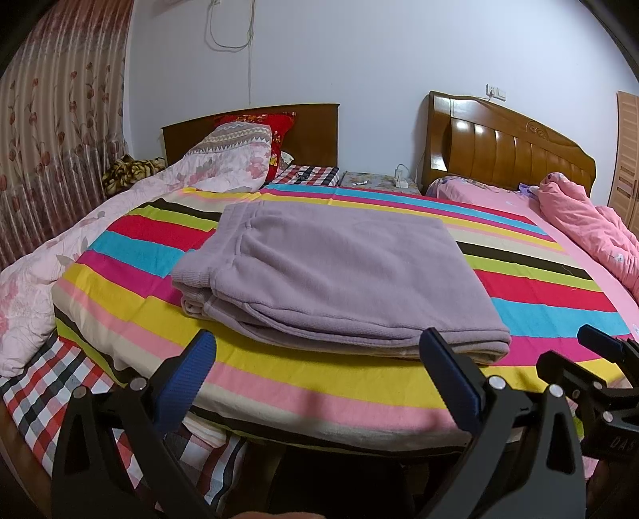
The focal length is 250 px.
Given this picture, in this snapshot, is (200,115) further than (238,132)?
Yes

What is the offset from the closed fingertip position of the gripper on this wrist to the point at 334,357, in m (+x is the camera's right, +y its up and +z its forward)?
(0.015, -0.045, 0.070)

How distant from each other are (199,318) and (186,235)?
0.696 ft

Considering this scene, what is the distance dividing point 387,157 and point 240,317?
1.661 m

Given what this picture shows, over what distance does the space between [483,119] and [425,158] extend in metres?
0.529

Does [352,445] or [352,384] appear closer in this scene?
[352,445]

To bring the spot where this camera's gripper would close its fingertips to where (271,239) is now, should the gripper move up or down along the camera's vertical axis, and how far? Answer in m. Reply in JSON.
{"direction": "up", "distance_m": 0.060}

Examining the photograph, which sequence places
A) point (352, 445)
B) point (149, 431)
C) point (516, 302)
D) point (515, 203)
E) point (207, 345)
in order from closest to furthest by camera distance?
point (149, 431)
point (207, 345)
point (352, 445)
point (516, 302)
point (515, 203)

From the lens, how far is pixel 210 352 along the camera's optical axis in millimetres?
101

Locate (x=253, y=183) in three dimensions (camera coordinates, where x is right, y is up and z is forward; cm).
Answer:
(-29.9, 37.8, 110.3)

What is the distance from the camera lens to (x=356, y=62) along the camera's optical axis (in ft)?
3.999

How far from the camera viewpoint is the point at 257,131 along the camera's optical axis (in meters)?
1.231

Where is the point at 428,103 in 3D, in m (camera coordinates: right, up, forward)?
(0.744, 1.073, 1.275)

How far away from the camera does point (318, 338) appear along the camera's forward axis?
0.560 ft

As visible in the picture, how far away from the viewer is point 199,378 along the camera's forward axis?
87 millimetres

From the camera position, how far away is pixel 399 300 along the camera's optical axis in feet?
0.638

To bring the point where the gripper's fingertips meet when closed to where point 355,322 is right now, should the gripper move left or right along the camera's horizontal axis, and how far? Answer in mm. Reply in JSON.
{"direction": "right", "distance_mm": 27}

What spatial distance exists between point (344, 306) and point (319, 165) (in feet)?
5.292

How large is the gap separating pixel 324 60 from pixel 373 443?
1852mm

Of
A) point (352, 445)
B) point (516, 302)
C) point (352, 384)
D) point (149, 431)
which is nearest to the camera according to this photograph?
point (149, 431)

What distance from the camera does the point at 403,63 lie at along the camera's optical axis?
45.52 inches

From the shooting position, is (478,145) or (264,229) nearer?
(264,229)

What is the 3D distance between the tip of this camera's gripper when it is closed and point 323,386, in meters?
0.077

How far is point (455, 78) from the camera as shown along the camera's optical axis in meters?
1.122

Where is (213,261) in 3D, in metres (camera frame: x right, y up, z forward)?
(-0.098, 0.002, 0.220)

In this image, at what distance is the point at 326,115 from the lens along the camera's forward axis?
4.714 ft

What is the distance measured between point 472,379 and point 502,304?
254 mm
